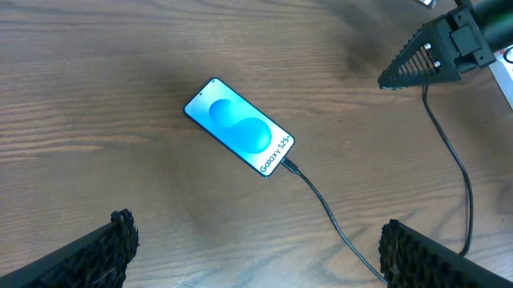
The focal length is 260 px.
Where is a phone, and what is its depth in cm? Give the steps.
Position in the image: (259, 141)
Edges: (198, 93), (282, 159)
Span in pixels = √((282 − 198)² + (159 − 93)²) = 107 px
True span ≈ 15.5 cm
Distance from the camera = focal length × true span ÷ span in pixels = 260 × 15.5 ÷ 107 = 37.7 cm
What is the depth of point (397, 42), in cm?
49.2
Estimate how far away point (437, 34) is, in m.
0.254
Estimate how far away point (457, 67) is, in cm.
26.2
